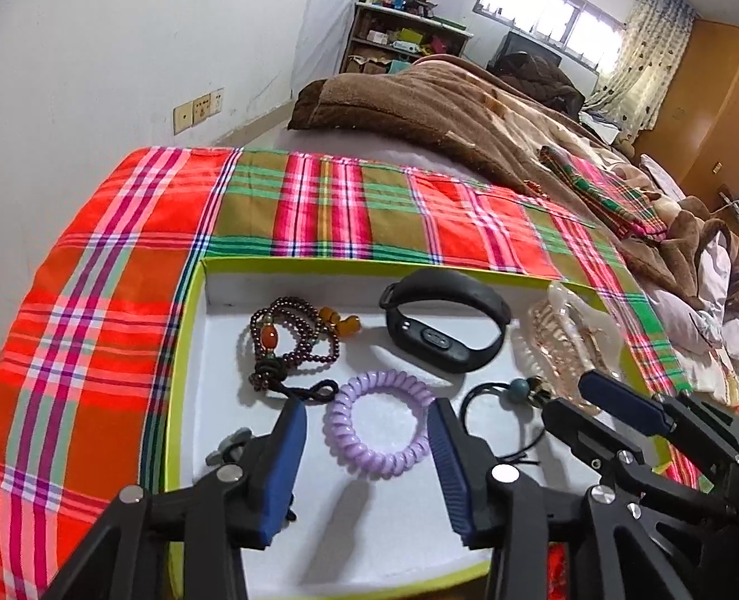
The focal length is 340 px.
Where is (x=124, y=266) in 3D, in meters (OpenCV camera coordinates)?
(-0.152, -0.023, 0.173)

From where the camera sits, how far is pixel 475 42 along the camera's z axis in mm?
1849

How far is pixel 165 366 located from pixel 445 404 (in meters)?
0.131

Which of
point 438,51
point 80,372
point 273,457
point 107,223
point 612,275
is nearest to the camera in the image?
point 273,457

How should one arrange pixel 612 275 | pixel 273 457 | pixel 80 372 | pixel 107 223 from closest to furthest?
pixel 273 457 → pixel 80 372 → pixel 107 223 → pixel 612 275

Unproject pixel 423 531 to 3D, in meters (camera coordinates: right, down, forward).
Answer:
(0.024, 0.102, 0.125)

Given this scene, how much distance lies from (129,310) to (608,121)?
285.4 centimetres

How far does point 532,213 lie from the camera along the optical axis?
13.79 inches

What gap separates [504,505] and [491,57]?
2697mm

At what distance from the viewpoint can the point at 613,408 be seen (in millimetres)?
142

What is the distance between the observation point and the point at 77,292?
0.502 feet

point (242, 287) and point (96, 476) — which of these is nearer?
point (96, 476)

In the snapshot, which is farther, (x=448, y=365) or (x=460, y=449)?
(x=448, y=365)

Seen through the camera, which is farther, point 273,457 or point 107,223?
point 107,223

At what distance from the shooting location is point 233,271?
163 millimetres

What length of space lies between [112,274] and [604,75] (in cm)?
289.1

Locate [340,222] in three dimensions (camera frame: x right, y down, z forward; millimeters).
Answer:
(-21, -56, 240)

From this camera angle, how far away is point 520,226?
31.7 centimetres

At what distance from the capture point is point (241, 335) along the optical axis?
168 mm

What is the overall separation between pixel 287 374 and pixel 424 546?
105 mm

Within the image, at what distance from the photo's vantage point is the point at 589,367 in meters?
0.166

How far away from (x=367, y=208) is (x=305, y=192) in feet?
0.165

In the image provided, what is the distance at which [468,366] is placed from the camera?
0.178m
